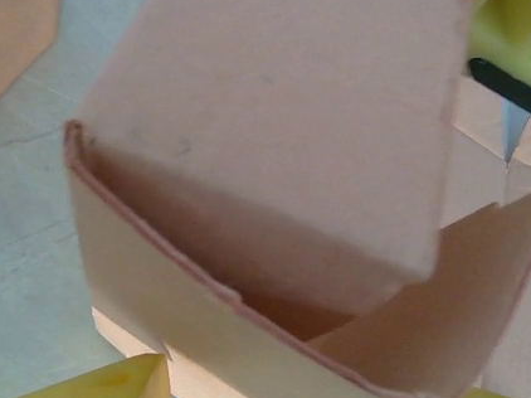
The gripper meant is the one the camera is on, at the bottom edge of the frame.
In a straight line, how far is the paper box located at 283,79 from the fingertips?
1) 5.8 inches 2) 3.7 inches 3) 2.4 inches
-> 3
